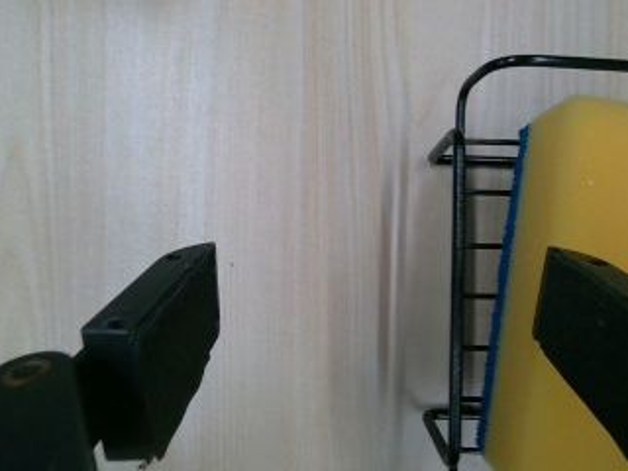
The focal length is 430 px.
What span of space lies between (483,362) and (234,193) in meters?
0.128

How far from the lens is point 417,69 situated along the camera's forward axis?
0.587 feet

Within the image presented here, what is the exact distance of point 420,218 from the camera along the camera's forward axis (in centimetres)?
17.9

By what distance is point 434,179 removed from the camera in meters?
0.179

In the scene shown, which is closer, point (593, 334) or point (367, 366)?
point (593, 334)

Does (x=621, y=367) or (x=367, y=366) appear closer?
(x=621, y=367)

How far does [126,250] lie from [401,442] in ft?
0.463

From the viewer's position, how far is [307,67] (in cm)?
18.0

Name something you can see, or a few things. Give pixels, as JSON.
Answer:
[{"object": "wire rack", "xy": [460, 295]}]

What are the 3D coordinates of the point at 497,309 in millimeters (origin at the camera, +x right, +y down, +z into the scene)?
(62, 25, 140)

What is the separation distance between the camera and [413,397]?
0.586ft

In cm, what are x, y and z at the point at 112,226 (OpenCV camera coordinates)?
(-8.4, -0.4, 18.2)

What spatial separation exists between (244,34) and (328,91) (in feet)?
0.141

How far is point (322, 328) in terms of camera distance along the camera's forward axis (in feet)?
0.589

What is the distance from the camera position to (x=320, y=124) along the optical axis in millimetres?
180

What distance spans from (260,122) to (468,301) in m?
0.116

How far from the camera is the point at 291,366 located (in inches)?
7.08
